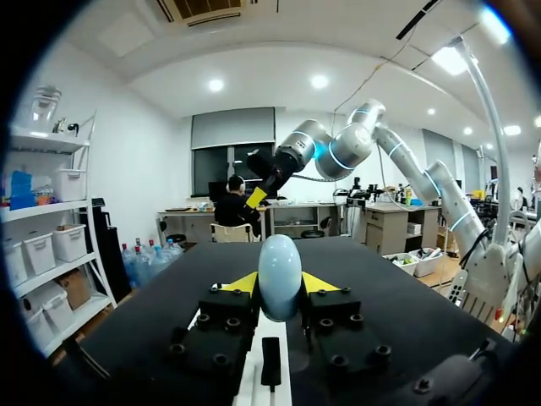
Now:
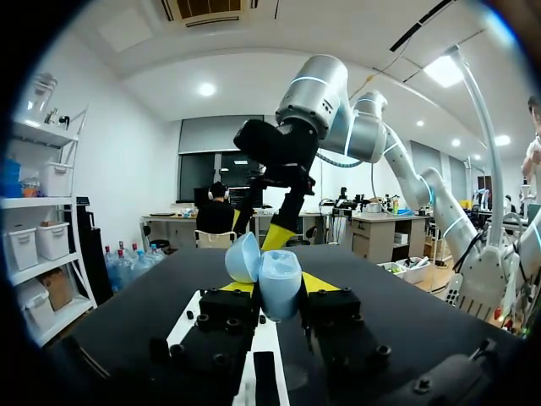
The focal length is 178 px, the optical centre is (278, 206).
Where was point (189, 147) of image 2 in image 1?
[202, 142]
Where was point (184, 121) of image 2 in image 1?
[195, 117]
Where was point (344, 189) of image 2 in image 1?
[357, 179]
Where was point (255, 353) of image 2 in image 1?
[263, 339]
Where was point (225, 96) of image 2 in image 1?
[234, 91]
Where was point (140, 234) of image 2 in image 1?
[157, 230]
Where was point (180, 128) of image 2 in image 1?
[191, 124]
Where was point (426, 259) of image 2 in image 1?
[438, 250]
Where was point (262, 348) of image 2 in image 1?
[269, 334]
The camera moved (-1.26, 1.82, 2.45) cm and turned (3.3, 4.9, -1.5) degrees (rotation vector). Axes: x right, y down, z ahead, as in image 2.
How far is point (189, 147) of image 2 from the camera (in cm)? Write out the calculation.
Same point in image 1: (202, 142)
Lens distortion: too large to triangulate
Depth ≈ 288.8 cm
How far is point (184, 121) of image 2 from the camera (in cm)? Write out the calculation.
Same point in image 1: (195, 117)
Lens distortion: too large to triangulate
Depth ≈ 283.6 cm
